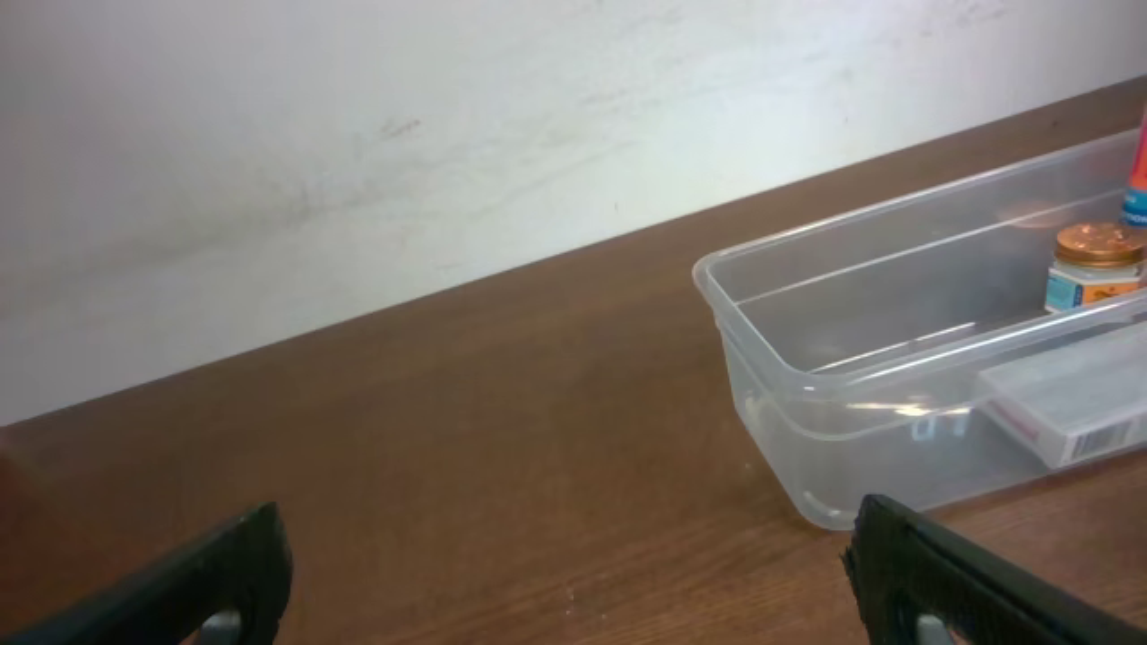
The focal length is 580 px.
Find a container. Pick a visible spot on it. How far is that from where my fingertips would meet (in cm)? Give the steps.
Where the fingertips would meet: pixel (569, 530), depth ≈ 9.5 cm
Container: pixel (879, 303), depth ≈ 34.8 cm
Forward = object depth - fingertip depth = 34.8 - 9.5 = 25.3 cm
Right of the fingertips ≈ 18.4 cm
Down from the fingertips ≈ -4.6 cm
Straight-line distance = √(forward² + right² + down²) = √(25.3² + 18.4² + (-4.6)²) = 31.6 cm
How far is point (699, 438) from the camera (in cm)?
34.7
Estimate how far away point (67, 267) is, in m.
0.559
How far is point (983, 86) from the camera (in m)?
0.634
